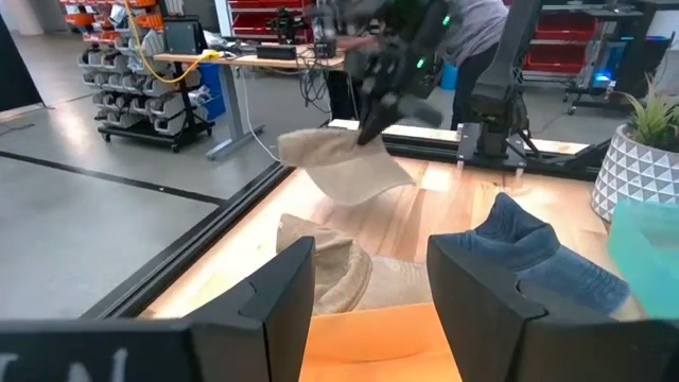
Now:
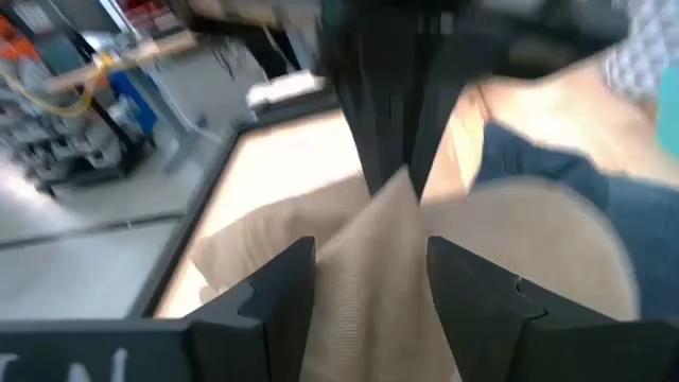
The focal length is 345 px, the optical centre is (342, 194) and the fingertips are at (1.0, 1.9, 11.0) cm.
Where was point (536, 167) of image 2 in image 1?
[521, 224]
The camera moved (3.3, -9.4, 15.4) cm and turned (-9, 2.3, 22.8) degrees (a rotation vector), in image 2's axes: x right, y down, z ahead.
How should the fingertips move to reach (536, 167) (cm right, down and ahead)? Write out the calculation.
In image 1: (521, 224)
Lens distortion: small
Corrected for the turn = (521, 224) rotated by (9, -2.3, -22.8) degrees = (494, 102)
Disparity in y = 102 - 167 = -65 px
Pixels from centre = 102 - 194 = -92 px
Depth = (focal length · move down - pixels from centre · move ahead) / disparity = (345 · (-9.4) - (-92) · 15.4) / (-65) = (-3243 - (-1416.8)) / (-65) = -1826.2 / (-65) = 28.1 cm
Right of the camera ≈ 16.0 cm
Down from the camera ≈ -2.2 cm
From the fingertips = (right, down, depth) - fingertips = (16.0, -2.2, 28.1) - (1.0, 1.9, 11.0) = (15.0, -4.1, 17.1) cm
Between the fingers? no
